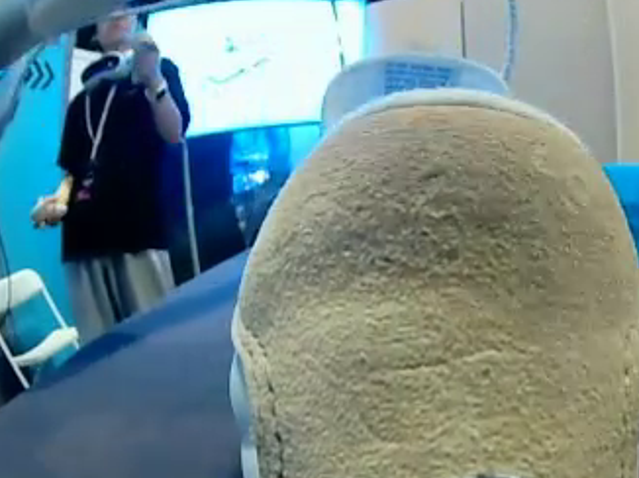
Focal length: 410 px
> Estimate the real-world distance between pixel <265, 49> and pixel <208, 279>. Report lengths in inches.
57.5 in
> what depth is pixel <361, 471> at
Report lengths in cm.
5.7 cm
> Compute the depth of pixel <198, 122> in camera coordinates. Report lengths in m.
1.778 m
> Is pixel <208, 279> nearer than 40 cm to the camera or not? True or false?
False
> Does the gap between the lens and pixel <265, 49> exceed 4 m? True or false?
False
